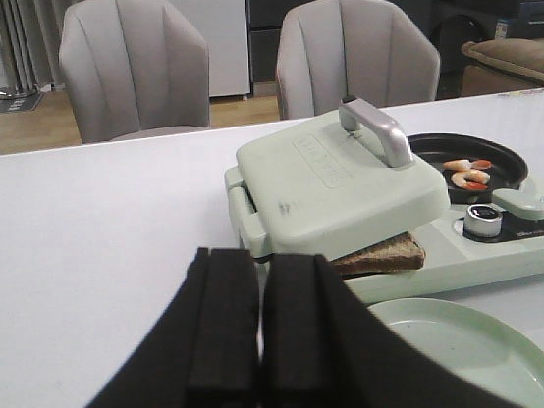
### Please report the distance between the lens and point (158, 192).
[A] 0.71 m
[B] 0.42 m
[A] 0.71 m

### Please report the distance between the lens and point (485, 201).
[A] 0.53 m
[B] 0.25 m
[C] 0.06 m
[D] 0.12 m
[A] 0.53 m

### Please report the distance between the lens and point (375, 86).
[A] 1.43 m
[B] 0.26 m
[C] 0.45 m
[D] 0.81 m
[A] 1.43 m

### Please report the distance between the lens and point (177, 50).
[A] 0.96 m
[B] 1.63 m
[B] 1.63 m

### Please report the distance between the lens and point (190, 126).
[A] 1.07 m
[B] 1.74 m
[C] 0.66 m
[B] 1.74 m

### Please report the distance between the lens and point (438, 392).
[A] 0.70 m
[B] 0.15 m
[C] 0.07 m
[D] 0.32 m
[C] 0.07 m

